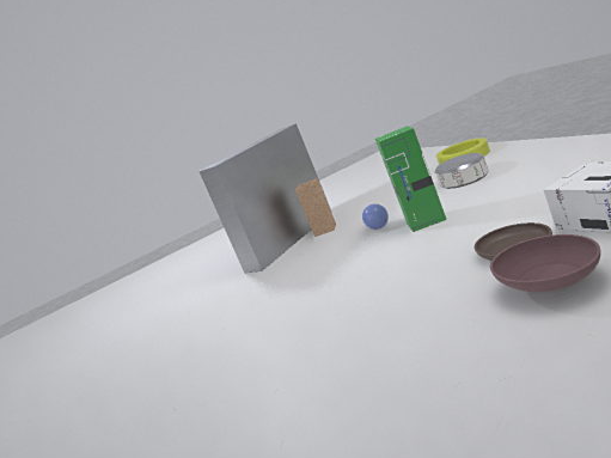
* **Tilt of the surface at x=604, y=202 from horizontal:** 90 deg
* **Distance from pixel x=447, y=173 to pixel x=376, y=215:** 16.4 centimeters
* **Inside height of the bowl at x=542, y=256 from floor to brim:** 2.2 centimeters
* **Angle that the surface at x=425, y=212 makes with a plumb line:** 0 deg
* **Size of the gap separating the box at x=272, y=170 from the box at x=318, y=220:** 1.9 centimeters
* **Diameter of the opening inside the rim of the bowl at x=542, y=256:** 9.1 centimeters
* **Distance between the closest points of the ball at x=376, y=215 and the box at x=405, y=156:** 3.2 centimeters
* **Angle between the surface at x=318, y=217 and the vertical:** 0 deg
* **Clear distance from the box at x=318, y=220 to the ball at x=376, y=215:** 8.7 centimeters
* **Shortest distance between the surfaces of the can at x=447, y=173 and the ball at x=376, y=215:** 13.1 centimeters
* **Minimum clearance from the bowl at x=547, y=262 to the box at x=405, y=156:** 22.0 centimeters
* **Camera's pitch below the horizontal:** 15 deg
